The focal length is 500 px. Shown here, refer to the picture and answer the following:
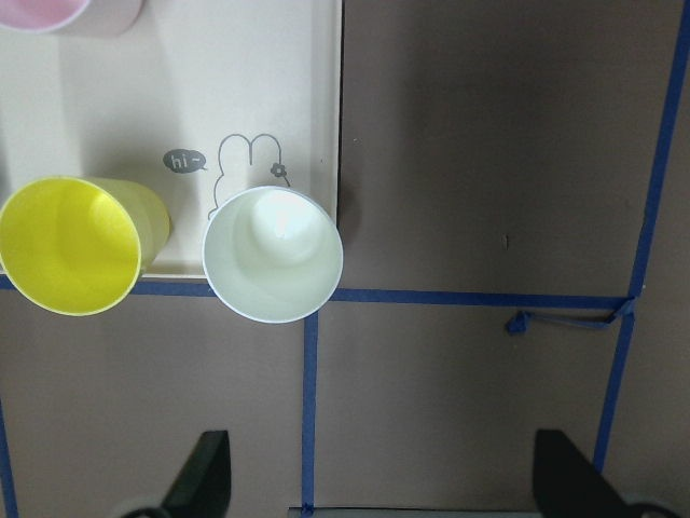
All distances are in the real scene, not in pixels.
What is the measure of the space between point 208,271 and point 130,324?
132mm

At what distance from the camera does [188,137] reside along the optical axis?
1.095 ft

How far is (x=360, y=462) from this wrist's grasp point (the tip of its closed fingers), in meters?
0.266

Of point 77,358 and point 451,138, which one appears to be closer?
point 451,138

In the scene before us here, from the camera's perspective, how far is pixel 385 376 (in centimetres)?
38.5

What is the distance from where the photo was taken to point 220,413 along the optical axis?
15.34 inches

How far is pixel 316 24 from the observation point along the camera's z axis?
0.316 m

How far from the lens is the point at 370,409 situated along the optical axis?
15.45 inches

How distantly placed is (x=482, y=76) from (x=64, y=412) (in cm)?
39.4

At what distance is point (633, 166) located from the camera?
1.138 feet

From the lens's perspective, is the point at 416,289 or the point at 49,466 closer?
the point at 416,289

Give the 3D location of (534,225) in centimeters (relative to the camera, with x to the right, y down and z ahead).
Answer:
(13.3, -2.6, 35.6)

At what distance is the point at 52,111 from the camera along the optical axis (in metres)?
0.326

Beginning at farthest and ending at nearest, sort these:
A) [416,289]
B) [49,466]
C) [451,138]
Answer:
[49,466] → [416,289] → [451,138]

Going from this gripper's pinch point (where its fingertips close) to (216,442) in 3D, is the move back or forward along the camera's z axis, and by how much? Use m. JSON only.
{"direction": "back", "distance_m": 0.026}

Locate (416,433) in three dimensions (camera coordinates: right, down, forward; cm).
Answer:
(5.5, 13.7, 39.9)

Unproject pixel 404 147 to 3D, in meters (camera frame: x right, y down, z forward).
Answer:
(0.039, -0.077, 0.340)

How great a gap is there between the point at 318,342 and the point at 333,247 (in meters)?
0.112

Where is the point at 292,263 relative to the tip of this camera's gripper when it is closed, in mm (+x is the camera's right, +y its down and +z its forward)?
(-51, -55, 193)

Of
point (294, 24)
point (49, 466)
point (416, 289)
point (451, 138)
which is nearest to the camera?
point (294, 24)

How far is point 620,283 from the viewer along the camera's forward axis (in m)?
0.369

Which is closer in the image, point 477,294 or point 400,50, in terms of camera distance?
point 400,50

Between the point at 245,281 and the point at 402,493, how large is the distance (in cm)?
23.4

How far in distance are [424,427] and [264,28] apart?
0.312 metres

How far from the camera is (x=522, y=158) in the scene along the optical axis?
343 millimetres

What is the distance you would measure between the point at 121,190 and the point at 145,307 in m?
0.113

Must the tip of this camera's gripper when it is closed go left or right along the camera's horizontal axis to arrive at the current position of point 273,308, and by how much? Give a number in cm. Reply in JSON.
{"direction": "left", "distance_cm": 5.6}
